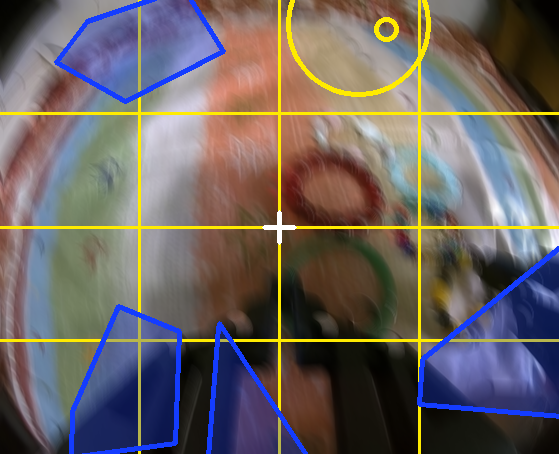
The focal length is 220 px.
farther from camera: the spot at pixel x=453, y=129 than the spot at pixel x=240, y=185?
Yes
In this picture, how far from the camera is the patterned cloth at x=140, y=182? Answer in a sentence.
Looking through the camera, the patterned cloth at x=140, y=182 is about 0.149 m away.
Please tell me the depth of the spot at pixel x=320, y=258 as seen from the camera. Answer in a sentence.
The spot at pixel x=320, y=258 has a depth from the camera of 0.132 m.
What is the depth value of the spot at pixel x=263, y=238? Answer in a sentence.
By my estimate, the spot at pixel x=263, y=238 is 0.135 m from the camera.
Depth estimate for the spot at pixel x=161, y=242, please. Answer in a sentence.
The depth at the spot at pixel x=161, y=242 is 0.130 m.
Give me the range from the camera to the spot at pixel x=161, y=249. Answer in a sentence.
Seen from the camera, the spot at pixel x=161, y=249 lies at a depth of 0.128 m.
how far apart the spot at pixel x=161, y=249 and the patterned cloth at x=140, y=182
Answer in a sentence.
The 3D distance between the spot at pixel x=161, y=249 and the patterned cloth at x=140, y=182 comes to 0.069 m.
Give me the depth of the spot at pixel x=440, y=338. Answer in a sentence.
Measured from the camera, the spot at pixel x=440, y=338 is 0.108 m away.
